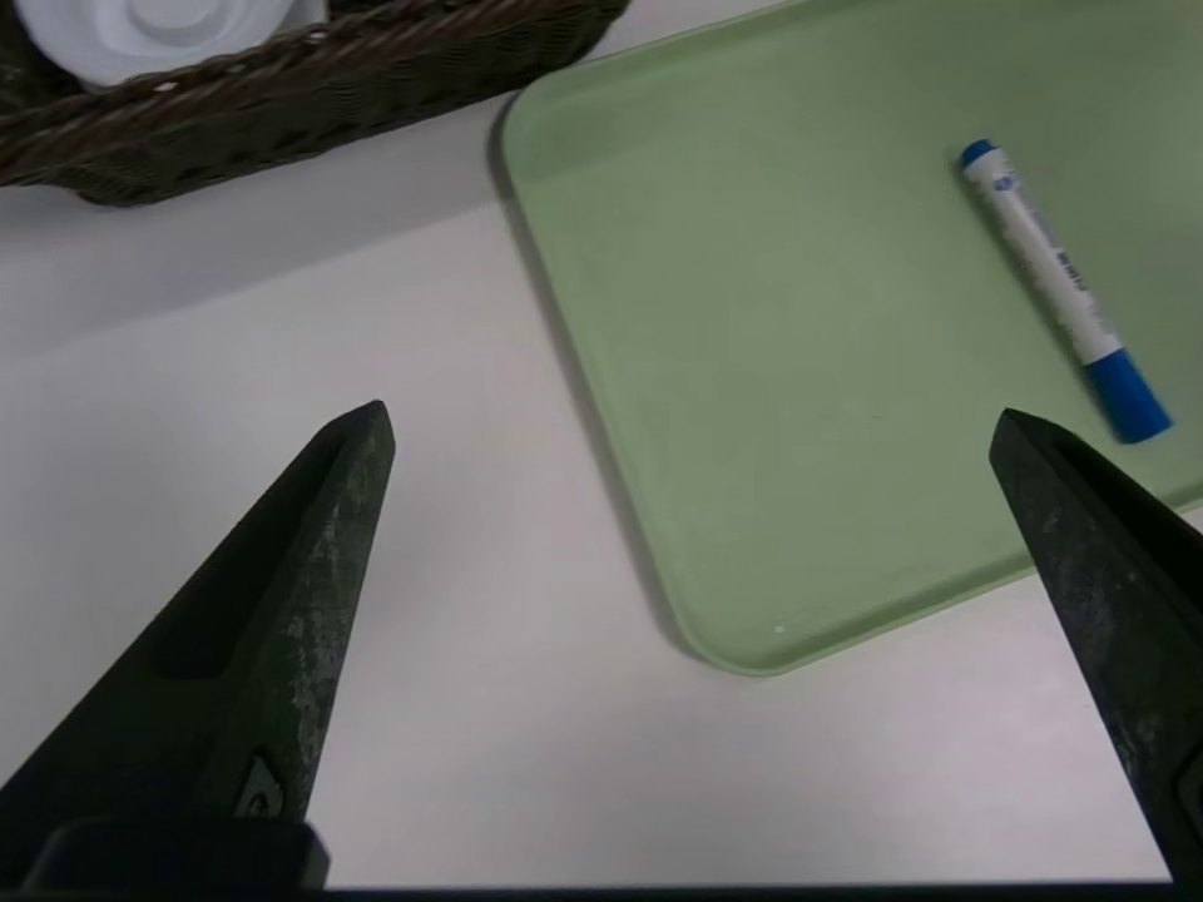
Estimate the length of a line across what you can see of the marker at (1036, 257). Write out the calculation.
Physical size ≈ 14.5 cm
Edges: (967, 146), (1150, 438)
Apparent size = √((1150 - 967)² + (438 - 146)²) = 345 px
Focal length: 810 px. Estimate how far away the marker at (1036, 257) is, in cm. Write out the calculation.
Distance from the camera = focal length · physical size / apparent size = 810 · 14.5 / 345 = 34.0 cm
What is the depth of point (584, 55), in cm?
36.5
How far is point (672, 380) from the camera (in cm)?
33.9
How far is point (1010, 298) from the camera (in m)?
0.35
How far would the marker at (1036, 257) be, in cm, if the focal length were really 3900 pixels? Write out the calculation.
Distance from the camera = focal length · physical size / apparent size = 3900 · 14.5 / 345 = 163.9 cm
